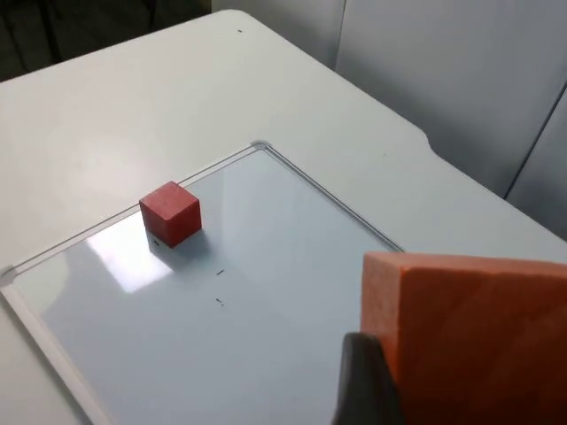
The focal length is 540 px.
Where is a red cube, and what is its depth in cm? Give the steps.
Location: (170, 210)
Endpoints: (155, 189), (187, 236)
Span in pixels = sqrt((187 - 155)**2 + (236 - 189)**2) = 57 px
Actual span ~ 6.7 cm
Depth = focal length * actual span / span in pixels = 540 * 6.7 / 57 = 63.5 cm
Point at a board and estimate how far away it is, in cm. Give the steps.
Location: (219, 328)
Endpoints: (75, 396), (383, 235)
Span in pixels = sqrt((383 - 75)**2 + (396 - 235)**2) = 348 px
Actual span ~ 39.6 cm
Depth = focal length * actual span / span in pixels = 540 * 39.6 / 348 = 61.4 cm
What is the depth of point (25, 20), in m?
2.273
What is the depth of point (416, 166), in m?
0.796
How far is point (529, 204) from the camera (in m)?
0.816
